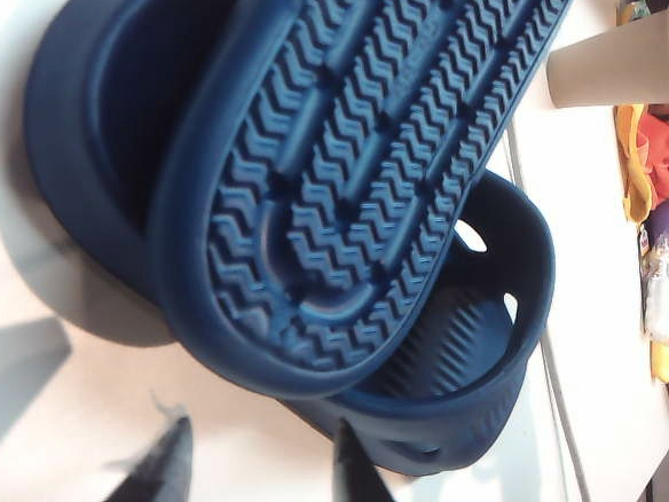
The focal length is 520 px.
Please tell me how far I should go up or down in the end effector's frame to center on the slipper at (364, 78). Move the gripper 0.05 m up.
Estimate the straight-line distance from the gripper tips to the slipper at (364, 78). My estimate: 0.09 m.
